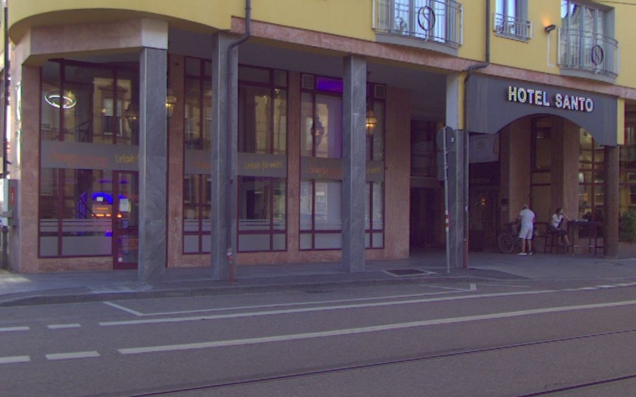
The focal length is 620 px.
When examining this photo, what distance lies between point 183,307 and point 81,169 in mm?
7950

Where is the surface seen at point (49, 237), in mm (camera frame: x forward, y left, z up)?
(13175, 5987, -833)

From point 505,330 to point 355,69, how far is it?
8330 millimetres

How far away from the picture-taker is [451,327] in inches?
324

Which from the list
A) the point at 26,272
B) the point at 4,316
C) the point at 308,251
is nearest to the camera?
the point at 4,316

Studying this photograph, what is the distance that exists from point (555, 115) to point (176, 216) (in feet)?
49.1

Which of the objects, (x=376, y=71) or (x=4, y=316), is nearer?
(x=4, y=316)

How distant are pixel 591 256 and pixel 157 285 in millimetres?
13971

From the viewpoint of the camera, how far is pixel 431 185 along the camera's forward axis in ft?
87.2

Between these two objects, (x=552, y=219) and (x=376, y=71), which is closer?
(x=376, y=71)

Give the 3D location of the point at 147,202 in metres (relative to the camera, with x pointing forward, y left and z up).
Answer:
(11.76, 3.33, -0.08)

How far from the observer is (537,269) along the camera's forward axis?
1658cm

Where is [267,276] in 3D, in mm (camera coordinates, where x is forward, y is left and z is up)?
(12999, 1085, -1594)

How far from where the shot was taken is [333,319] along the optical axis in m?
8.63

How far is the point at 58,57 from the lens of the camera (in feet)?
43.7

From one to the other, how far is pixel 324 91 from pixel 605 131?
368 inches

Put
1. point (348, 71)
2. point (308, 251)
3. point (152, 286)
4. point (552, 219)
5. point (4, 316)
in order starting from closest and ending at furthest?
point (4, 316) < point (152, 286) < point (348, 71) < point (308, 251) < point (552, 219)

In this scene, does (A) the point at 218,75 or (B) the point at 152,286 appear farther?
(A) the point at 218,75

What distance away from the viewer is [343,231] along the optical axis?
48.8 feet

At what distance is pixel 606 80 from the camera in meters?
20.8

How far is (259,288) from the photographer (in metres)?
12.5

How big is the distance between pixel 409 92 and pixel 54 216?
12376 mm

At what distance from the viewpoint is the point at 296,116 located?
17195mm
